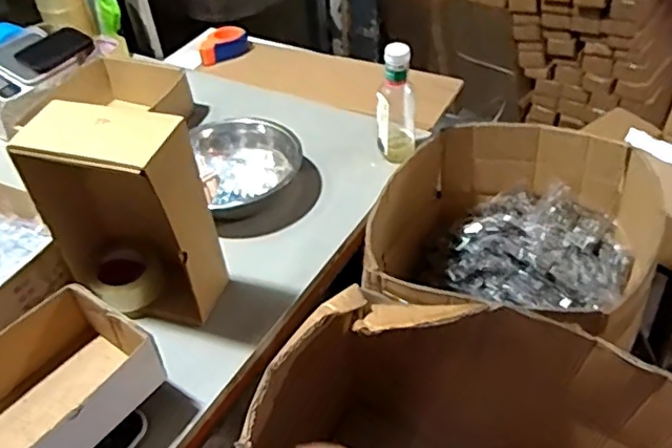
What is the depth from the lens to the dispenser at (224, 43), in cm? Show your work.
Edges: (199, 51), (247, 35)
Actual size across the view ≈ 13.8 cm
Apparent size = √((247 − 199)² + (51 − 35)²) = 51 px
Focal length ≈ 620 px
Depth = focal length × actual size / apparent size = 620 × 13.8 / 51 = 167.8 cm
